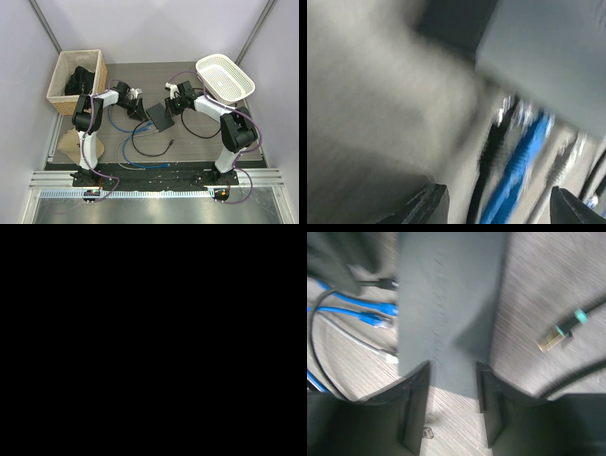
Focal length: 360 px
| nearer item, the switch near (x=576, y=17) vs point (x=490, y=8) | point (x=490, y=8) |
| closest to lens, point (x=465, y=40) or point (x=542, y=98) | point (x=465, y=40) |
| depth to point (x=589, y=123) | 193 mm |
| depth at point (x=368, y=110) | 113 mm |
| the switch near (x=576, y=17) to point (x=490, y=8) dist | 50 mm |
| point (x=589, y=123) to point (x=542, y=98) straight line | 67 mm |
